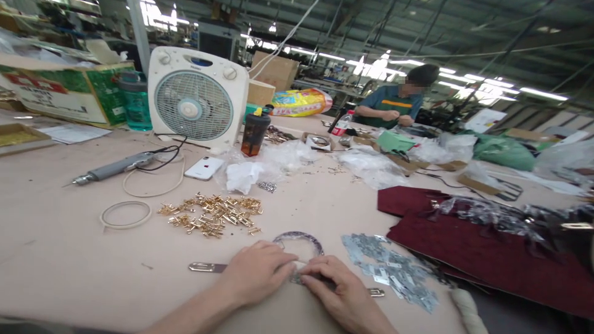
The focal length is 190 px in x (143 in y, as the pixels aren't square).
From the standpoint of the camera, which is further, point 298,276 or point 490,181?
point 490,181

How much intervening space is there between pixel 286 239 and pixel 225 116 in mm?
533

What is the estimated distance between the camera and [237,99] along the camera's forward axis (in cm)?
59.0

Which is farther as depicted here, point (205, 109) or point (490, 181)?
point (490, 181)

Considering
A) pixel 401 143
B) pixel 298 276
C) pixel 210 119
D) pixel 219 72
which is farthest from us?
pixel 401 143

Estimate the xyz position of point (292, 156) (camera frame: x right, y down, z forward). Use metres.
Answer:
(-0.021, -0.051, 0.707)

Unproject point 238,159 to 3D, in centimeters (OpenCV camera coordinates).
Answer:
(-20.1, -3.6, 64.4)

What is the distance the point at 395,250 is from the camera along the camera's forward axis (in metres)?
0.504

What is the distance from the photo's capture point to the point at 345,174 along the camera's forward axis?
82.2 cm

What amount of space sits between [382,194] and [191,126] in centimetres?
75.4

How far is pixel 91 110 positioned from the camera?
21.92 inches

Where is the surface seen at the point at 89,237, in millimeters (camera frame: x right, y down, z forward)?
(-370, 166, 275)

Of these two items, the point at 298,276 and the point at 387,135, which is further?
the point at 387,135

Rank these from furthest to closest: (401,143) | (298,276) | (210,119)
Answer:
(401,143)
(210,119)
(298,276)

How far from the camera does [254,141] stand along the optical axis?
688 mm

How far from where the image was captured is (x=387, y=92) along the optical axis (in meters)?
1.895

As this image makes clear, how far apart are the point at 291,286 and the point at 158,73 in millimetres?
798

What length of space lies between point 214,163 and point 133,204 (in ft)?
0.907

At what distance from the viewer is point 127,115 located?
0.641 metres

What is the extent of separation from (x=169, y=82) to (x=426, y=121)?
704.7cm

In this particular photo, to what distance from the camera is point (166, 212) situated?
375 millimetres

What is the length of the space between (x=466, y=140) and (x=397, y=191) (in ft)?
3.761

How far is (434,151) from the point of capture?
1202 millimetres
